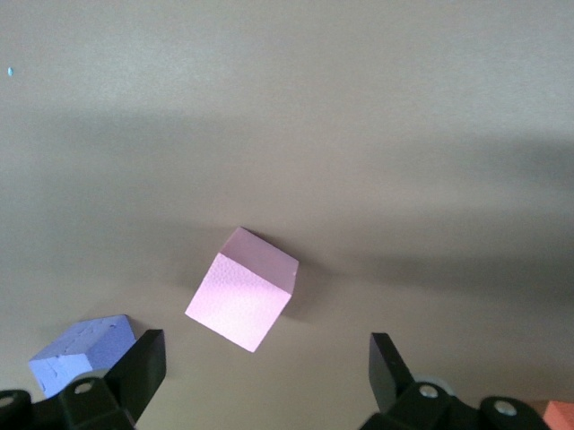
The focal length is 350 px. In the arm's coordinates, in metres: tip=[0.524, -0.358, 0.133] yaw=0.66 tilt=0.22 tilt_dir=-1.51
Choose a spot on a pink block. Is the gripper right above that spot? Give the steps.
Pink block: at (242, 296)
Spot straight below the gripper: (297, 248)
Offset right in the picture: about -0.034 m
Offset up in the picture: about -0.016 m
Picture right, in the arm's axes = (cos(yaw), sin(yaw)) = (cos(0.66), sin(0.66)) = (0.790, 0.613)
Picture up, in the arm's axes = (-sin(yaw), cos(yaw)) = (-0.613, 0.790)
Move = offset right * picture right + offset up * picture up = -0.034 * (0.790, 0.613) + (-0.016) * (-0.613, 0.790) = (-0.017, -0.033) m
Goal = tip + move = (0.524, -0.358) + (-0.017, -0.033) = (0.507, -0.391) m
Length of the move = sqrt((-0.017)^2 + (-0.033)^2) = 0.037 m
Lined up (within 0.02 m)? 0.037 >= 0.02, so no
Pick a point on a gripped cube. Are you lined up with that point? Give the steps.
Gripped cube: at (92, 345)
Spot straight below the gripper: (297, 248)
Offset right in the picture: about -0.177 m
Offset up in the picture: about -0.081 m
Picture right, in the arm's axes = (cos(yaw), sin(yaw)) = (cos(0.66), sin(0.66)) = (0.790, 0.613)
Picture up, in the arm's axes = (-sin(yaw), cos(yaw)) = (-0.613, 0.790)
Move = offset right * picture right + offset up * picture up = -0.177 * (0.790, 0.613) + (-0.081) * (-0.613, 0.790) = (-0.090, -0.172) m
Goal = tip + move = (0.524, -0.358) + (-0.090, -0.172) = (0.434, -0.530) m
Length of the move = sqrt((-0.090)^2 + (-0.172)^2) = 0.194 m
Lined up (within 0.02 m)? 0.194 >= 0.02, so no
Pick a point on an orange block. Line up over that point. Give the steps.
Orange block: at (559, 416)
Spot straight below the gripper: (297, 248)
Offset right in the picture: about 0.227 m
Offset up in the picture: about -0.145 m
Picture right, in the arm's axes = (cos(yaw), sin(yaw)) = (cos(0.66), sin(0.66)) = (0.790, 0.613)
Picture up, in the arm's axes = (-sin(yaw), cos(yaw)) = (-0.613, 0.790)
Move = offset right * picture right + offset up * picture up = 0.227 * (0.790, 0.613) + (-0.145) * (-0.613, 0.790) = (0.268, 0.025) m
Goal = tip + move = (0.524, -0.358) + (0.268, 0.025) = (0.792, -0.333) m
Length of the move = sqrt(0.268^2 + 0.025^2) = 0.269 m
Lined up to begin with (within 0.02 m)? 0.269 >= 0.02, so no
